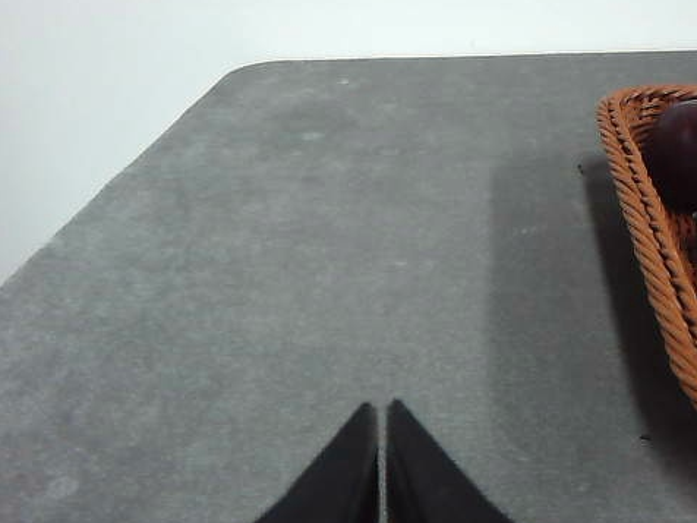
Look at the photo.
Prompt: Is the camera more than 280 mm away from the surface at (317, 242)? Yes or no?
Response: yes

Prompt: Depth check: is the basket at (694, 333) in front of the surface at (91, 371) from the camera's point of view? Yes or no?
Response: yes

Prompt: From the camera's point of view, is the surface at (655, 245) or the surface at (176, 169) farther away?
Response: the surface at (176, 169)

